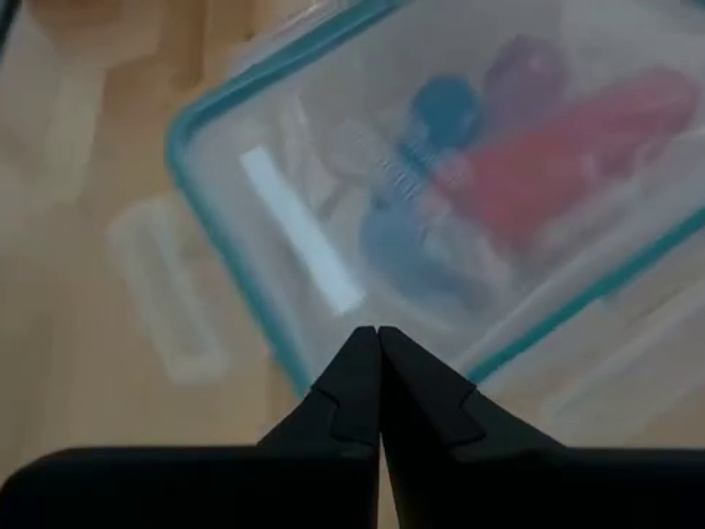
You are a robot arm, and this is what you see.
[request] What's the distance to the spot at x=28, y=68 from the camera position (m)? Round it.
[reply] 0.40
[request] Depth check: is the spot at x=188, y=212 in front of the spot at x=689, y=381 from the camera's point of view?
[reply] no
[request] Which is more close to camera, the spot at x=210, y=43 or the spot at x=163, y=168?
[reply] spot at x=163, y=168
[request] Camera distance of the spot at x=439, y=428 (m)? Round it.
[reply] 0.06
[request] Estimate how far from the lens the spot at x=619, y=265 is. Measure in m. Round it.
[reply] 0.23
